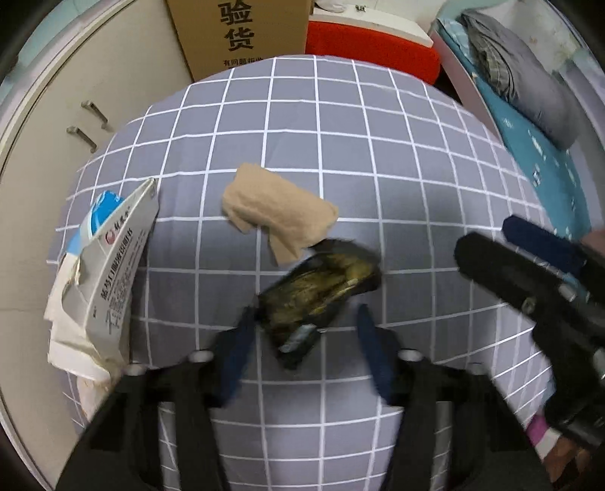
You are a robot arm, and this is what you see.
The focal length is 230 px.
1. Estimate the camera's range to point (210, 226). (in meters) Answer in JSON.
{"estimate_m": 0.136}
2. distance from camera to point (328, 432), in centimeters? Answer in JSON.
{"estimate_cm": 11.9}
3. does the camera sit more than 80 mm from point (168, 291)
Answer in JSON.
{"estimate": true}
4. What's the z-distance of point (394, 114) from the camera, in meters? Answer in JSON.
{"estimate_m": 0.161}
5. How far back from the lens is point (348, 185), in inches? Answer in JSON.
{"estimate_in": 5.8}
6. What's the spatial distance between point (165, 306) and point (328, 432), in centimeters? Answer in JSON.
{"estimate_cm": 13.5}
